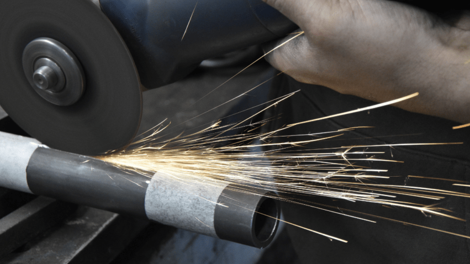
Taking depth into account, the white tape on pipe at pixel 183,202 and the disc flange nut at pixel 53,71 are 108 millimetres apart.
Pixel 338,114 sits 278 millimetres from the camera.
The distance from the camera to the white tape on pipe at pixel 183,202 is 256 millimetres.
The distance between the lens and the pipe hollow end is 258 millimetres.
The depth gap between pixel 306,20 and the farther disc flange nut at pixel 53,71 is 42 millimetres.
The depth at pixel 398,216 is 269 millimetres.
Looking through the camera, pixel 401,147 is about 250 millimetres away.
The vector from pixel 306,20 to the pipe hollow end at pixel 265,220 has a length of 124 millimetres.
